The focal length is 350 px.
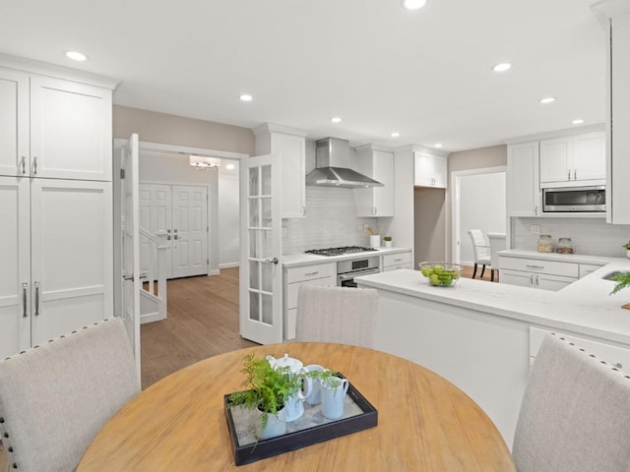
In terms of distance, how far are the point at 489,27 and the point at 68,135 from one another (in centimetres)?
270

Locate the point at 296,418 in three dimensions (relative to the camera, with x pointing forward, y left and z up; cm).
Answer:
(104, 5, -54)

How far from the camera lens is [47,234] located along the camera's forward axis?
2.35 m

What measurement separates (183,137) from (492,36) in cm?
276

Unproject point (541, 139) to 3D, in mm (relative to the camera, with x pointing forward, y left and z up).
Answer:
(4363, -2793, 1193)

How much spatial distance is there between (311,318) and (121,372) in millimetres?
984

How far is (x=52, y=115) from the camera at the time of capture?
2348 millimetres

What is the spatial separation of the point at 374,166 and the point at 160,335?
11.4ft

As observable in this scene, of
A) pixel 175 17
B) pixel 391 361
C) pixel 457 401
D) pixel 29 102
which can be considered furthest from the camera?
pixel 29 102

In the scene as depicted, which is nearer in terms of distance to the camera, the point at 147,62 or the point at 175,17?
the point at 175,17

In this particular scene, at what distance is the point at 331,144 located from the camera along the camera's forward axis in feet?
14.6

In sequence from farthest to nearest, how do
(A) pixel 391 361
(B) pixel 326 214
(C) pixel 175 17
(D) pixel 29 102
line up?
(B) pixel 326 214
(D) pixel 29 102
(C) pixel 175 17
(A) pixel 391 361

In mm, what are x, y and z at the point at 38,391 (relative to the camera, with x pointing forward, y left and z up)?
(1045, 814, -460)

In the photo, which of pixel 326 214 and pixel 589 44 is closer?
pixel 589 44

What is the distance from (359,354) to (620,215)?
1425mm

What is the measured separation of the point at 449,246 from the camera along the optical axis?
5.59 metres

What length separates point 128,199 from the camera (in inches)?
113

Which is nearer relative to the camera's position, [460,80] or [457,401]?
[457,401]

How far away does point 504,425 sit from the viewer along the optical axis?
1.77 metres

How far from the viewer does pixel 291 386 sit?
0.99 metres

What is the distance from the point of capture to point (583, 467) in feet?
2.83

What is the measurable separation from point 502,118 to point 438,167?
1787 mm

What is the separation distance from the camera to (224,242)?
877 cm
